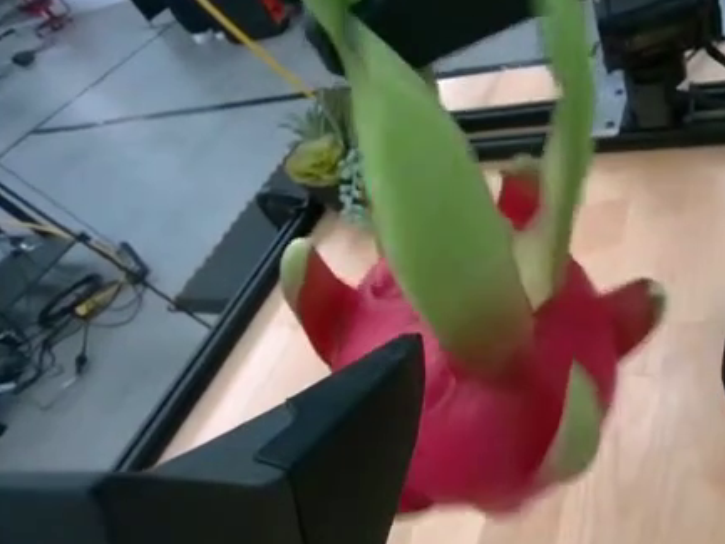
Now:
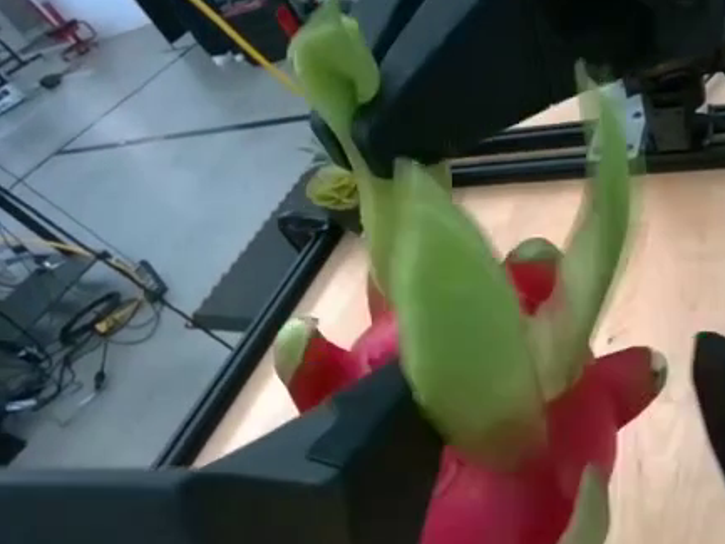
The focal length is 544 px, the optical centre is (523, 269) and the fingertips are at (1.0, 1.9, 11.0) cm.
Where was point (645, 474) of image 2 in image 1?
[621, 445]
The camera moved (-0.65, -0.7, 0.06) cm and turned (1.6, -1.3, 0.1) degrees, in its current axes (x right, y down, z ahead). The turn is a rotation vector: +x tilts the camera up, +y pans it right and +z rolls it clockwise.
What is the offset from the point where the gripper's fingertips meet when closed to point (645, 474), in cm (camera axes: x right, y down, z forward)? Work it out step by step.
Match in image 1: (621, 445)
Lens distortion: small, but the parallax is too slight for a reliable depth
Depth by eye: about 32.9 cm
Right of the camera: about 7.5 cm
Down from the camera: about 12.5 cm
Offset = (right, down, depth) - fingertips = (7.5, 12.5, 32.9) - (1.0, 1.9, 11.0) = (6.5, 10.6, 21.9) cm
If I closed now, would that point be between the fingertips? no
